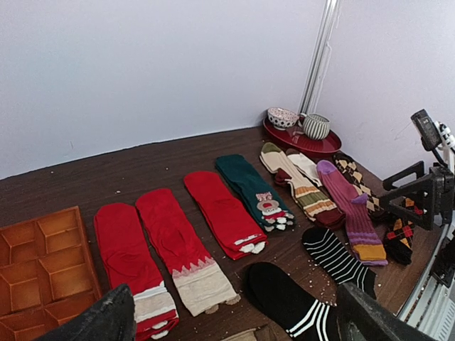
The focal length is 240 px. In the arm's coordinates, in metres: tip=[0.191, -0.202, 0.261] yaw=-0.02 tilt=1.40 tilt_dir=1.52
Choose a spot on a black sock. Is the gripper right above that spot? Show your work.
Black sock: at (308, 320)
Spot straight below the gripper: below the image
Error right in the image ≈ 0.155 m
Error up in the image ≈ 0.087 m
Image right, in the arm's axes = (cos(yaw), sin(yaw)) = (cos(-0.02), sin(-0.02)) = (1.000, -0.020)
Image up, in the arm's axes = (-sin(yaw), cos(yaw)) = (0.020, 1.000)
Move = error right × image right + error up × image up = 0.155 × (1.000, -0.020) + 0.087 × (0.020, 1.000) = (0.157, 0.084) m
Goal = tip + move = (0.191, -0.202) + (0.157, 0.084) = (0.348, -0.118) m
Distance to move = √(0.157² + 0.084²) = 0.178 m
Lined up (within 0.02 m)? 0.178 ≥ 0.02, so no
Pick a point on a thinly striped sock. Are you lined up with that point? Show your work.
Thinly striped sock: at (323, 245)
Spot straight below the gripper: below the image
Error right in the image ≈ 0.214 m
Error up in the image ≈ 0.242 m
Image right, in the arm's axes = (cos(yaw), sin(yaw)) = (cos(-0.02), sin(-0.02)) = (1.000, -0.020)
Image up, in the arm's axes = (-sin(yaw), cos(yaw)) = (0.020, 1.000)
Move = error right × image right + error up × image up = 0.214 × (1.000, -0.020) + 0.242 × (0.020, 1.000) = (0.219, 0.238) m
Goal = tip + move = (0.191, -0.202) + (0.219, 0.238) = (0.410, 0.036) m
Distance to move = √(0.219² + 0.238²) = 0.323 m
Lined up (within 0.02 m)? 0.323 ≥ 0.02, so no
